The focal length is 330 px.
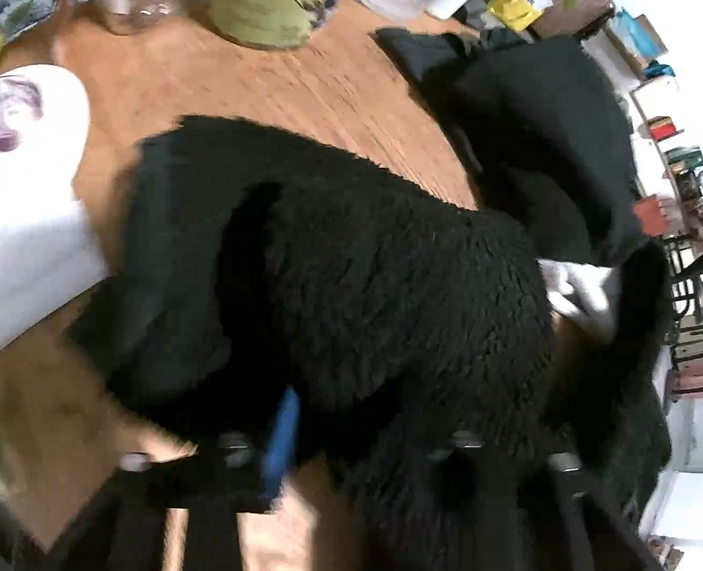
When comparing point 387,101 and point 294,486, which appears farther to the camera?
point 387,101

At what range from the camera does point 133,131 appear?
14.4 cm

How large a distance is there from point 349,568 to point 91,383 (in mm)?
180

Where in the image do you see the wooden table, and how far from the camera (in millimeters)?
(272, 78), 186 millimeters

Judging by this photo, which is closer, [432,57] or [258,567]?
[258,567]

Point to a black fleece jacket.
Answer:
(352, 273)

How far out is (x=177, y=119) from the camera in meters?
0.155

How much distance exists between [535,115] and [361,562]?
0.371 m

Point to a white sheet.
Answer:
(12, 203)

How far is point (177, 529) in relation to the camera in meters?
0.113

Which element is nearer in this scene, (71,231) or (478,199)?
(71,231)

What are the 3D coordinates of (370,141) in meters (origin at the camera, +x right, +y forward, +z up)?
(0.013, 0.207, 0.097)

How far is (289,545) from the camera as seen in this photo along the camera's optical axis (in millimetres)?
138

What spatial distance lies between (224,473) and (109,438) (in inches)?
4.19

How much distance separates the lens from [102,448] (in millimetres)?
111

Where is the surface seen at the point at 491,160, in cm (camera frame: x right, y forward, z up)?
(12.4, 26.1, 11.1)

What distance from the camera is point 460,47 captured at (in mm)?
293

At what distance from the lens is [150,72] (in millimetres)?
151

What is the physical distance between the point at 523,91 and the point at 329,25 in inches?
7.29

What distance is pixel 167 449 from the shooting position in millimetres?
126

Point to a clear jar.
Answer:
(260,13)
